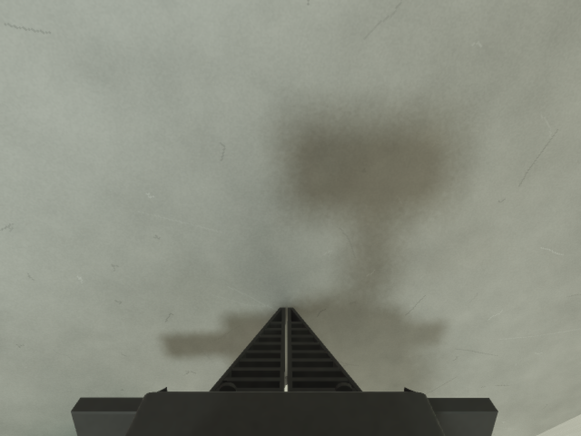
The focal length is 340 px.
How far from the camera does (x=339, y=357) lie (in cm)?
18.0

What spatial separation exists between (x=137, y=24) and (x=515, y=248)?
16.9cm

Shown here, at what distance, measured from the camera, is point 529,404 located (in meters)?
0.237

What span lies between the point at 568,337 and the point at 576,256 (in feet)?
0.225

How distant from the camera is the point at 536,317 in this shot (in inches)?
7.18

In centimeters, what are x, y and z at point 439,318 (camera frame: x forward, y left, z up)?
(17.3, -7.7, -5.1)

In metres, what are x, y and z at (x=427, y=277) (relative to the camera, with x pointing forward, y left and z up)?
(0.155, -0.063, -0.027)

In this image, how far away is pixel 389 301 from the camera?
0.528 feet

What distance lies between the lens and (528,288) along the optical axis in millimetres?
168

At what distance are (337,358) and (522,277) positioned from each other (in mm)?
100

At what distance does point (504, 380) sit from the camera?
21.4cm

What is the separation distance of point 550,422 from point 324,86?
1.026ft

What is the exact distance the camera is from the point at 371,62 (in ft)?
0.335

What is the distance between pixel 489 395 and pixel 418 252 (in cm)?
14.9

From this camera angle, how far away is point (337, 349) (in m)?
0.176

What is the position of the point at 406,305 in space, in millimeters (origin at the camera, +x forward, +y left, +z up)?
(164, -56, -43)

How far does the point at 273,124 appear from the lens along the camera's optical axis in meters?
0.109
